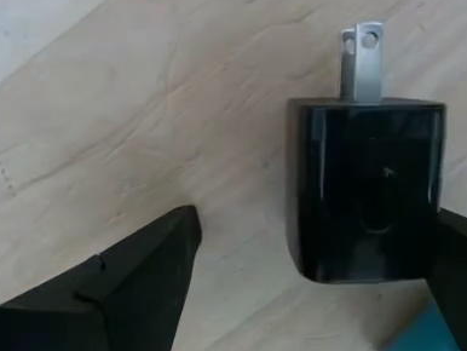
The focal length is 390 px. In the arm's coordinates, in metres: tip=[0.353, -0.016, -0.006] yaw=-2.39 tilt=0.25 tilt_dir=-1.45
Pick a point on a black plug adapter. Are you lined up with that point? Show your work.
Black plug adapter: at (367, 188)
Where the gripper would land: (302, 216)
Gap right in the picture ~ 0.007 m
Gap up in the picture ~ 0.015 m
Picture right, in the arm's axes = (cos(yaw), sin(yaw)) = (cos(-2.39), sin(-2.39)) = (-0.731, -0.683)
Picture up, in the arm's axes = (-sin(yaw), cos(yaw)) = (0.683, -0.731)
Move = gap right * picture right + gap up * picture up = 0.007 * (-0.731, -0.683) + 0.015 * (0.683, -0.731) = (0.005, -0.016) m
Target = tip + move = (0.353, -0.016) + (0.005, -0.016) = (0.358, -0.032) m
Distance to move = sqrt(0.005**2 + (-0.016)**2) = 0.017 m
Lined up (within 0.02 m)? 0.017 < 0.02, so yes
